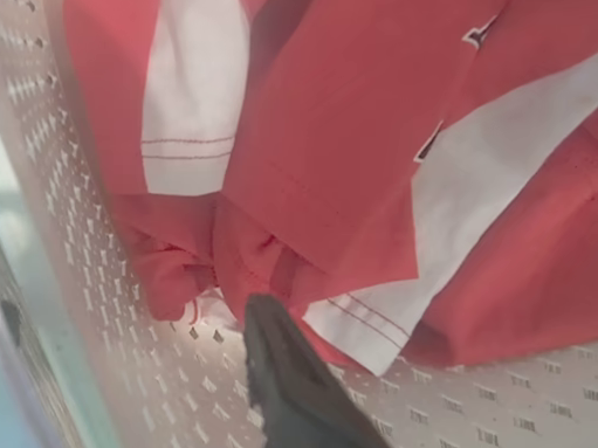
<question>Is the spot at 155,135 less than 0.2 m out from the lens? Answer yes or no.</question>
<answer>yes</answer>
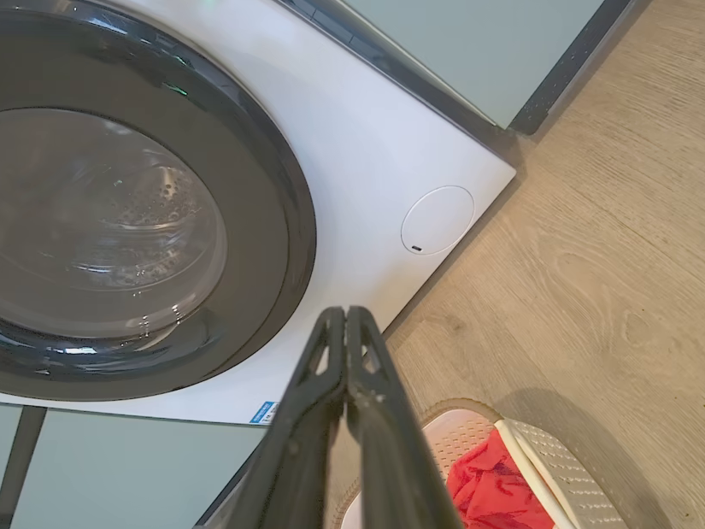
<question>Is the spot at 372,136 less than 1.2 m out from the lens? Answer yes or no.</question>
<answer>yes</answer>
